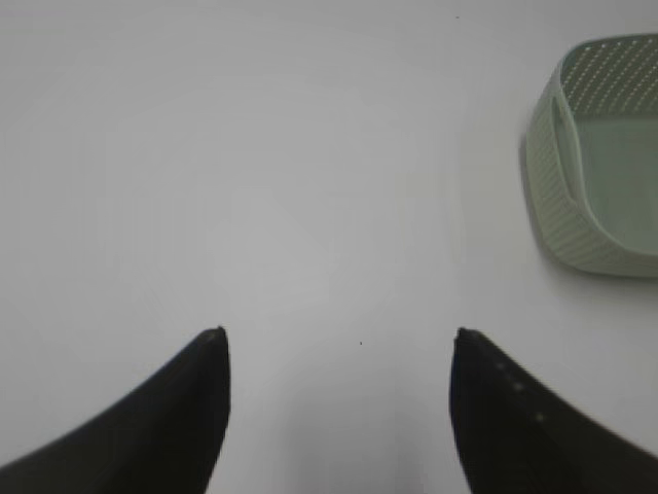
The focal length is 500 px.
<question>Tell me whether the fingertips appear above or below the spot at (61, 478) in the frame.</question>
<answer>above</answer>
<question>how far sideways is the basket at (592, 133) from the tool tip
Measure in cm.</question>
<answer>right: 20.5 centimetres</answer>
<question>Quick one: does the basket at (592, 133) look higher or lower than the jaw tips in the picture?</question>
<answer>higher</answer>
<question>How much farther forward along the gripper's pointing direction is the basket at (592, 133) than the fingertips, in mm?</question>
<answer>310 millimetres</answer>
